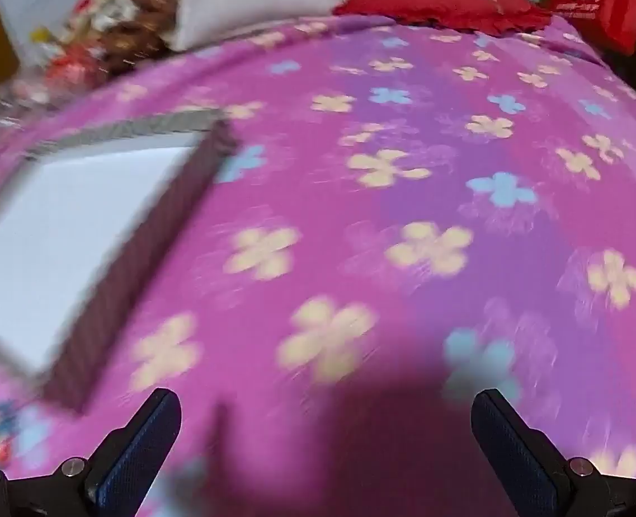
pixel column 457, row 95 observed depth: 28 centimetres
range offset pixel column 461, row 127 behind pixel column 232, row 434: 12 centimetres
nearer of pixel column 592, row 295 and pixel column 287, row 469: Pixel column 287, row 469
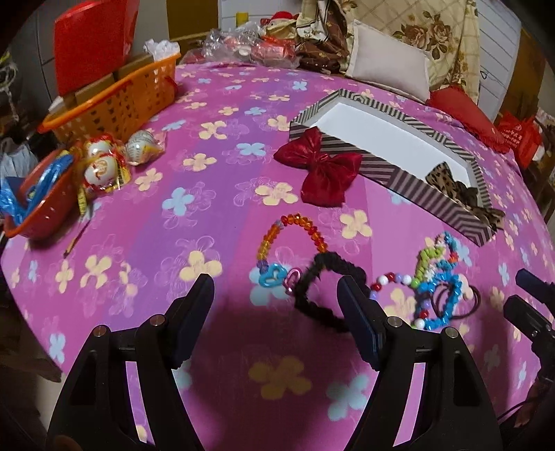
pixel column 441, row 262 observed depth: 17 centimetres
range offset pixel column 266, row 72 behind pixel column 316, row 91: 10 centimetres
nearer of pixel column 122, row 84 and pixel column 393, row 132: Pixel column 122, row 84
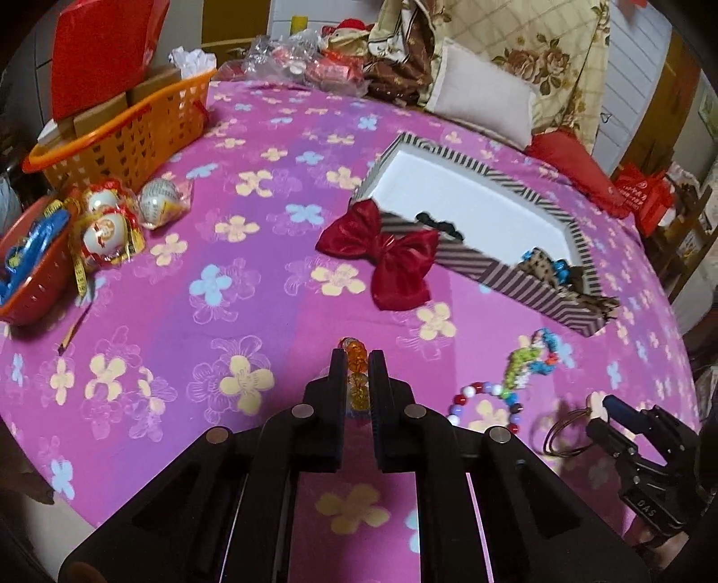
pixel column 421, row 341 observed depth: 21 centimetres
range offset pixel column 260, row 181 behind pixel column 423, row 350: 8 centimetres
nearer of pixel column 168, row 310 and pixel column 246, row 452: Pixel column 246, row 452
